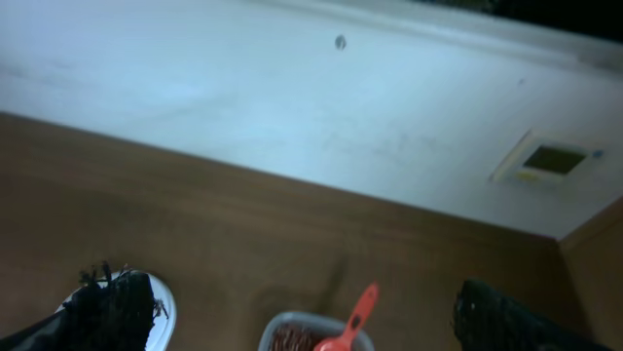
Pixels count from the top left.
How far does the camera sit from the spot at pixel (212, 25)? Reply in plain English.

Roughly 0.504 m.

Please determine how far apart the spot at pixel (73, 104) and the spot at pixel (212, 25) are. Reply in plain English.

Estimated: 0.421 m.

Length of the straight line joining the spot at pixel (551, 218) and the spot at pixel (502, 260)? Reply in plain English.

0.148 m or so.

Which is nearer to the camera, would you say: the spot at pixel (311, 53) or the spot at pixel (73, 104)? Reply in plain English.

The spot at pixel (311, 53) is in front.

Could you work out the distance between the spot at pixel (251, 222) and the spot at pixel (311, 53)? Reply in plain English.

Looks like 0.341 m.

